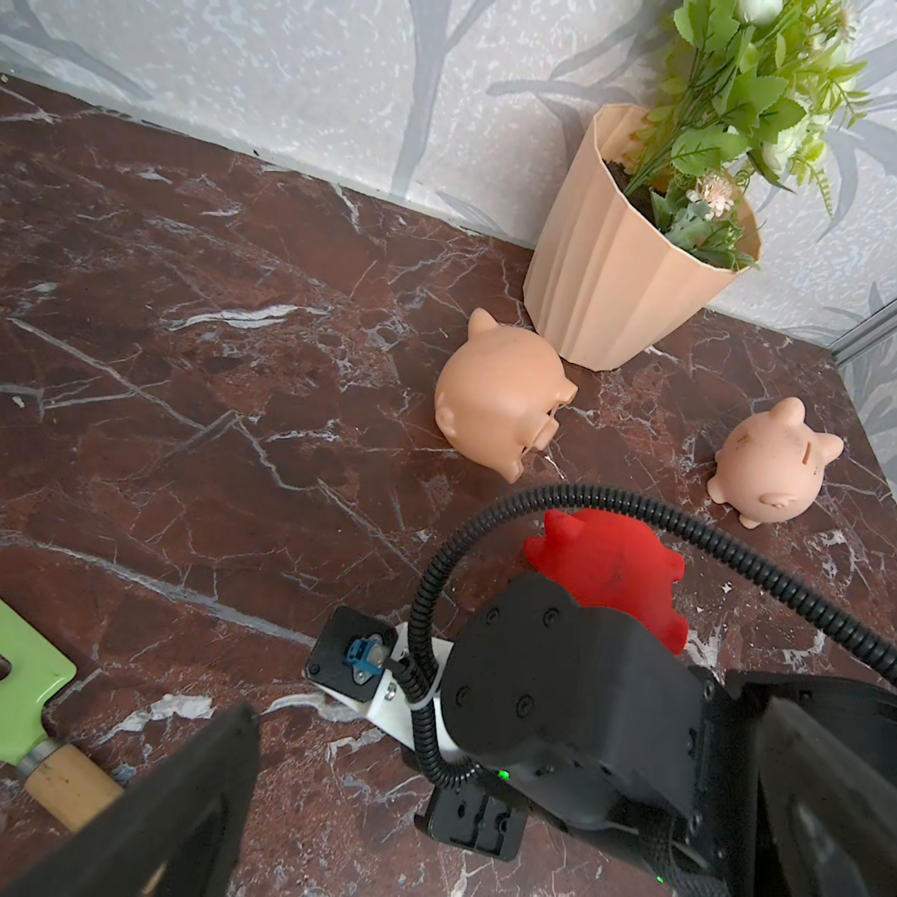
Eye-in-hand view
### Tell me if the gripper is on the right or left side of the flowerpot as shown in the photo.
left

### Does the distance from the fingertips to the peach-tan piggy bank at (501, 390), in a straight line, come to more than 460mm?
no

